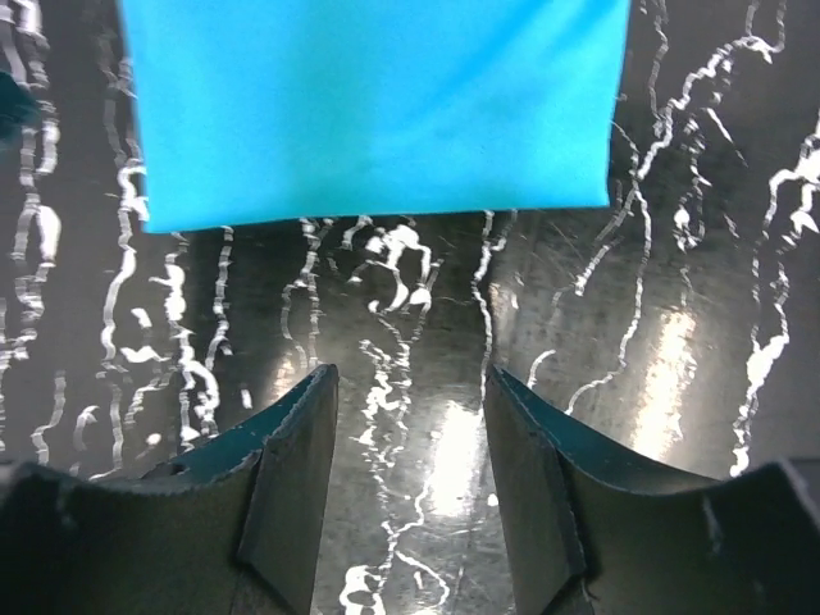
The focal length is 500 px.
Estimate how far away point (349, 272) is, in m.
0.251
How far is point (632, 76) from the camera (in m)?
0.228
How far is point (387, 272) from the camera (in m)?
0.250
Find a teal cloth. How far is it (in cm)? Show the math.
Position in the image: (283, 109)
Edge pixels: (139, 115), (611, 115)
Span in pixels = 611 - 139 = 472 px
Actual span: about 20.5 cm
Distance = focal length * actual span / span in pixels = 500 * 20.5 / 472 = 21.7 cm
